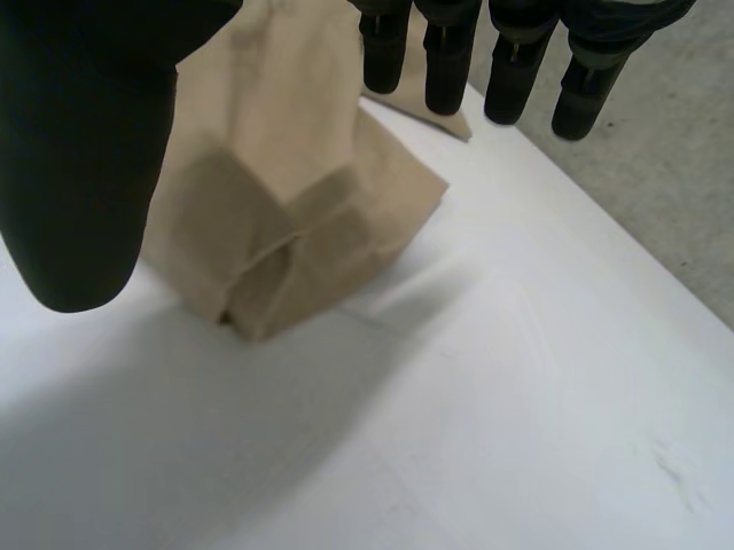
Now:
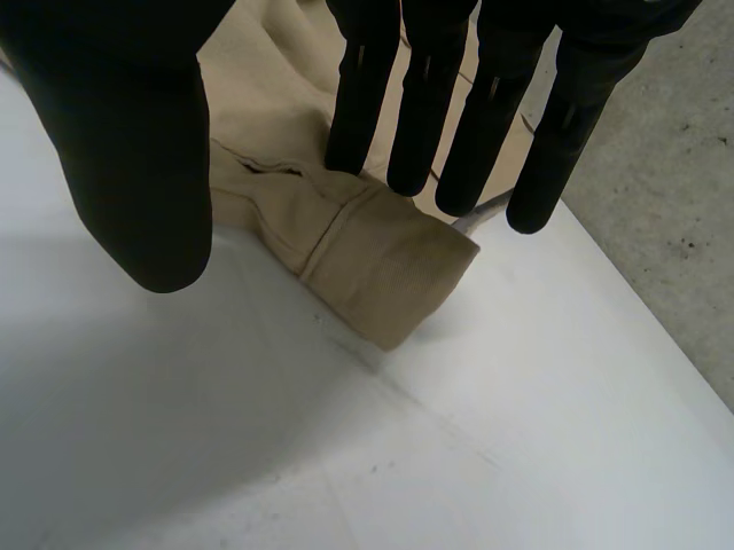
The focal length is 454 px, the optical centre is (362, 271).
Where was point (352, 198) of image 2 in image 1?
moved
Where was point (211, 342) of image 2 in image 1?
[228, 328]
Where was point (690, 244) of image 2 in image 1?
[610, 124]
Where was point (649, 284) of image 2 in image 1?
[580, 168]
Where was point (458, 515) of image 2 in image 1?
[432, 400]
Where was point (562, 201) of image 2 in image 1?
hidden
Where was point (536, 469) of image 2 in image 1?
[488, 354]
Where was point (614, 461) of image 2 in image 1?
[552, 332]
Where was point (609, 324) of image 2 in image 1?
[544, 217]
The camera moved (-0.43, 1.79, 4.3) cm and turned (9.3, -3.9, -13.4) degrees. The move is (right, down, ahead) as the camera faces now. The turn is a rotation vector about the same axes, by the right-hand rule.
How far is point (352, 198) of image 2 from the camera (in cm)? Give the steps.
Same point in image 1: it moved, so can't triangulate
Depth by eye ~ 14.8 cm
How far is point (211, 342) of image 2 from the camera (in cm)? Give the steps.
Same point in image 1: (228, 328)
Lens distortion: small
Corrected for the turn = (228, 328) rotated by (-9.3, 3.9, 13.4) degrees = (239, 373)
Shift in y = 373 - 342 = 31 px
Pixels from centre = 373 - 271 = 102 px
Depth = (focal length * move down - pixels from centre * move ahead) / shift = (454 * 1.79 - 102 * 4.3) / 31 = (812.66 - 438.6) / 31 = 374.06 / 31 = 12.1 cm
